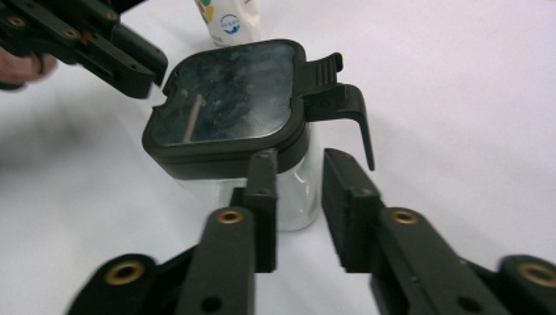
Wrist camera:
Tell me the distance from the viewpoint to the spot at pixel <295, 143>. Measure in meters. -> 0.112 m.
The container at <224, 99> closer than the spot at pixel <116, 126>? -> Yep.
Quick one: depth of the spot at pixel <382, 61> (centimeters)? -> 25.4 cm.
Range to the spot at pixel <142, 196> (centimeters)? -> 21.9 cm.
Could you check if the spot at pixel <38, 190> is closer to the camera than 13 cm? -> Nope.
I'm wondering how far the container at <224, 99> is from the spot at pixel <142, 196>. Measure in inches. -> 5.0 in.
